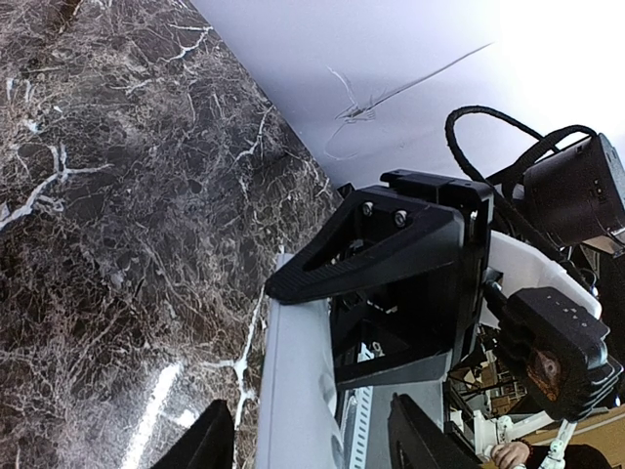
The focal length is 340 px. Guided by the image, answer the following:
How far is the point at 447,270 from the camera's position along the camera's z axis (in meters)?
0.141

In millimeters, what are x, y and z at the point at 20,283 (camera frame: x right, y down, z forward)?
(-174, 29, 153)

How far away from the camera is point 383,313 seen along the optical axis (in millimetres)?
185

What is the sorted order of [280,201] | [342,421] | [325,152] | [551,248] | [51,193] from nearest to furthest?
[551,248]
[51,193]
[342,421]
[280,201]
[325,152]

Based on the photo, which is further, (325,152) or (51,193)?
(325,152)

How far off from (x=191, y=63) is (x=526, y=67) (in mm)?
572

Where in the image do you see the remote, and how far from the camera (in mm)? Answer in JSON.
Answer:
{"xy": [293, 391], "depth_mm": 84}

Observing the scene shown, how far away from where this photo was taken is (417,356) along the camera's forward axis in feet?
0.484

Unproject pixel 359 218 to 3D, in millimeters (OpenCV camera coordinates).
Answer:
(27, -8, 160)

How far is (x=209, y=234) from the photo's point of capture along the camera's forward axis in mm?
313

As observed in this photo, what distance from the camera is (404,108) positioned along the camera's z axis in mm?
577

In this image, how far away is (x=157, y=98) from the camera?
0.313 meters

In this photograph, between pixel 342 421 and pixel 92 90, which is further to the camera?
pixel 342 421

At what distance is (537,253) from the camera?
0.125 m

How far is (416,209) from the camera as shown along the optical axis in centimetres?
13.5

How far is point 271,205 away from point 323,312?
0.308 meters

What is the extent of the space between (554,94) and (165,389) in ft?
2.483

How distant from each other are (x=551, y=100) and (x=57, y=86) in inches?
30.10
